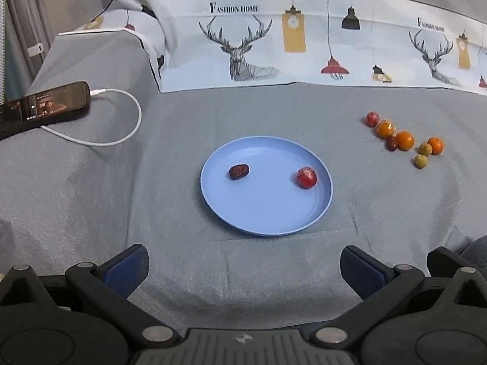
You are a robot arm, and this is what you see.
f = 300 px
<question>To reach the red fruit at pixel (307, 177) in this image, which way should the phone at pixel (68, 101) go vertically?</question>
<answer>down</answer>
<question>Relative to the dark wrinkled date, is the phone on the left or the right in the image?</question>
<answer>left</answer>
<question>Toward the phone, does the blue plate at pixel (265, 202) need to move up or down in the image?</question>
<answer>up</answer>
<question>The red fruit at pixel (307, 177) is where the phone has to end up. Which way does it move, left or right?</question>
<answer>right</answer>
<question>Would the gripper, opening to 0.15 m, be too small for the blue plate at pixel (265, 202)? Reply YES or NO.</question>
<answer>YES.</answer>
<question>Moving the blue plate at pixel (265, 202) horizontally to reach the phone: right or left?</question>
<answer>left</answer>
